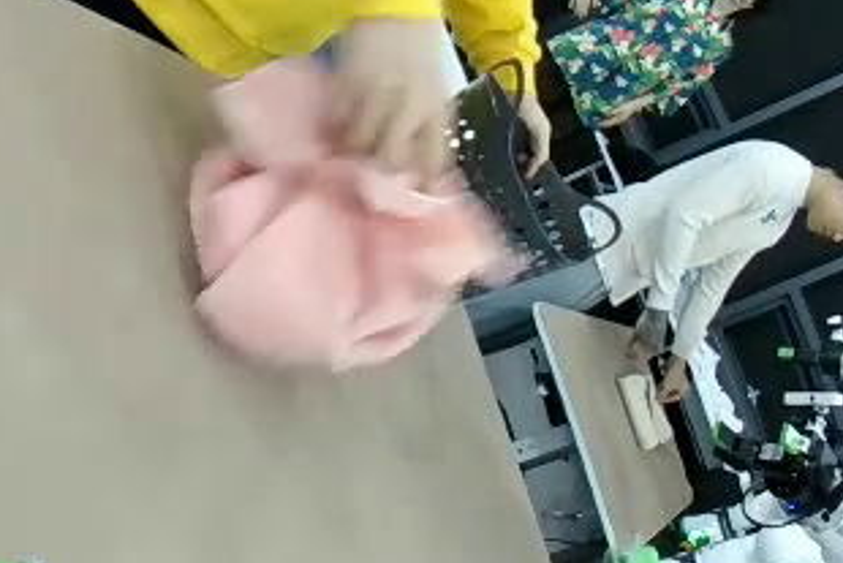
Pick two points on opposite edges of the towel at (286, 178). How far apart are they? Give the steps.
True size: about 26.1 cm
Edges: (223, 85), (404, 350)
Size in the image = sqrt((404 - 223)^2 + (350 - 85)^2) = 321 px
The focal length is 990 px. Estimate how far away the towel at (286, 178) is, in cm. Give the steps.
Distance = focal length * true size / size in the image = 990 * 26.1 / 321 = 80.5 cm
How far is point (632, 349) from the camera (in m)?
2.53
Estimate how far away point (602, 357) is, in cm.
234.7
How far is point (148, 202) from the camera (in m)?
0.75
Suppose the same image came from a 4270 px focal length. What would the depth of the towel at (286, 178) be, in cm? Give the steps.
Distance = focal length * true size / size in the image = 4270 * 26.1 / 321 = 347.2 cm
